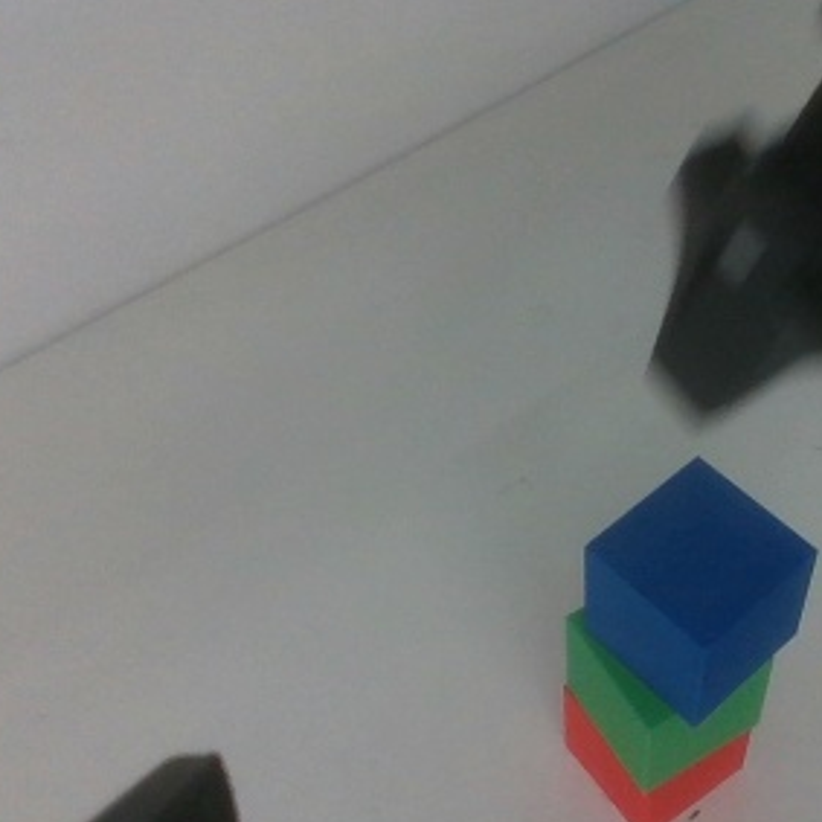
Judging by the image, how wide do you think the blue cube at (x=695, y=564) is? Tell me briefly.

It measures about 6.7 centimeters.

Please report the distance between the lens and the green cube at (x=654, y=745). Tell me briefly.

The camera is 42.1 centimeters from the green cube at (x=654, y=745).

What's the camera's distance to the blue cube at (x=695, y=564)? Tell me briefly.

Roughly 38.1 centimeters.

